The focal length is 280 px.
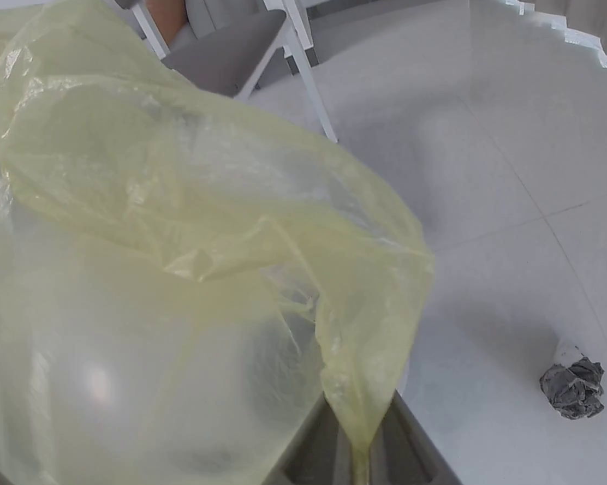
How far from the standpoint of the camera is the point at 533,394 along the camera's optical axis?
14.31 inches

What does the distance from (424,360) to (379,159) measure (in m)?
0.55

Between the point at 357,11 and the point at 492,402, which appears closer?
the point at 492,402

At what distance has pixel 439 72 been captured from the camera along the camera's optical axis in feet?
2.85

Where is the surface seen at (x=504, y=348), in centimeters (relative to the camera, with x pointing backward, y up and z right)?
(-42.6, -20.4, 36.6)

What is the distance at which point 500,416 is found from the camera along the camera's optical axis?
37.5 centimetres

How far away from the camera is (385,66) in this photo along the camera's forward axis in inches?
39.69

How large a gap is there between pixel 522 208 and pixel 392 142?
16.39 inches

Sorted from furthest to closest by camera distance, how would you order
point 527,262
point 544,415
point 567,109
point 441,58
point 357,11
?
point 357,11 → point 441,58 → point 567,109 → point 527,262 → point 544,415

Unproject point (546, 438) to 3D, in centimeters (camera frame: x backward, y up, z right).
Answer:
(-31.5, -35.4, 40.1)

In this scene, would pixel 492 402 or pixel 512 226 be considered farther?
pixel 512 226

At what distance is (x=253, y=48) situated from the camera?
397mm

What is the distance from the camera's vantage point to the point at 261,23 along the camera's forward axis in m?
0.47

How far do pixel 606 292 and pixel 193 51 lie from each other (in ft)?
3.25

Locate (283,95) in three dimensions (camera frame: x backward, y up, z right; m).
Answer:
(-1.179, 0.646, -0.105)

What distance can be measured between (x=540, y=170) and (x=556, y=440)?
24.13 inches

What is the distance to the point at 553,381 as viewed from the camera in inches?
12.23

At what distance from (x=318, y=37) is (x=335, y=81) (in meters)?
0.61

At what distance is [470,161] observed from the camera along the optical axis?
64.3 cm

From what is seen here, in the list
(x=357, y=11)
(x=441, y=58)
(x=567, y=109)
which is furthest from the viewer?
(x=357, y=11)

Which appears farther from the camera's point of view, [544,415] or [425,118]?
[425,118]

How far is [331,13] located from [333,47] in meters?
0.60

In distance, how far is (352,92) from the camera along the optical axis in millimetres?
992
